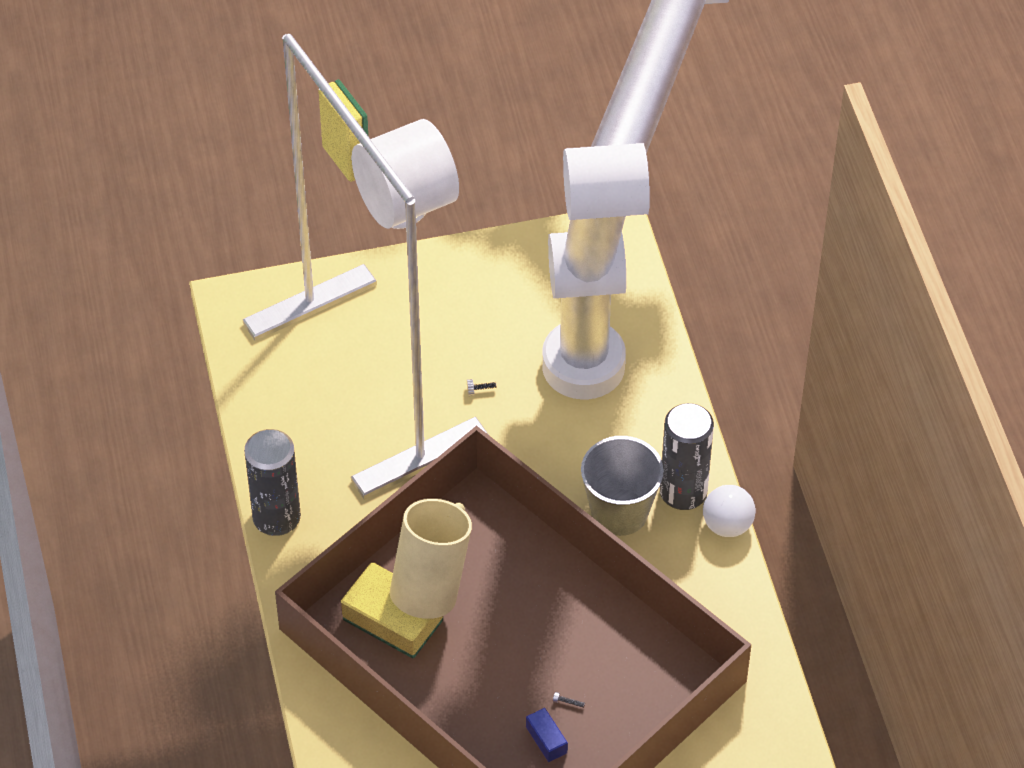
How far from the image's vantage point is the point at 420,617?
122.66 inches

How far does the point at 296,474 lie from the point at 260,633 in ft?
2.546

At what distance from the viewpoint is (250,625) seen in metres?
3.925

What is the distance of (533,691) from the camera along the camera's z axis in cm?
312.0

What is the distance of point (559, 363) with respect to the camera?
333.7 centimetres

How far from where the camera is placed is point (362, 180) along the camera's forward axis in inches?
119.83

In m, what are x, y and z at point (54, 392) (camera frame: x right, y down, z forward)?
(-0.640, 0.012, 4.153)

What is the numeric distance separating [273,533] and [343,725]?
0.249 m

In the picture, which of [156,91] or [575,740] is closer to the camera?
[575,740]

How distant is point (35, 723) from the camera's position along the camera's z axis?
9.524 feet

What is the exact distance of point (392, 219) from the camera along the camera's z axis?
3.008 meters

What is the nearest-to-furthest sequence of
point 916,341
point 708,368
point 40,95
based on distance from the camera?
point 916,341
point 708,368
point 40,95

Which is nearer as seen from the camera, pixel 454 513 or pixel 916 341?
pixel 454 513

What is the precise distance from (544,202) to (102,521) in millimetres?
826

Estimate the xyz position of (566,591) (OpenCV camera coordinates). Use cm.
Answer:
(5.9, 22.3, 319.4)

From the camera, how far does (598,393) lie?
3.342 m

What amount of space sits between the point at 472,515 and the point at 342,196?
3.968 ft
